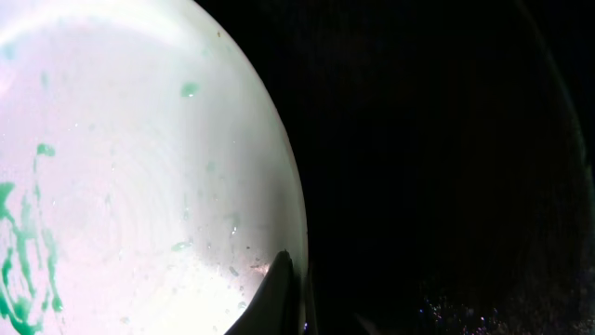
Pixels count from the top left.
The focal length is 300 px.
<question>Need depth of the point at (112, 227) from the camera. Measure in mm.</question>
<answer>117 mm</answer>
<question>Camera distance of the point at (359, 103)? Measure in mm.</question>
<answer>96 mm</answer>
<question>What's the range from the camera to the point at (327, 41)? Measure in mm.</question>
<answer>97 mm</answer>
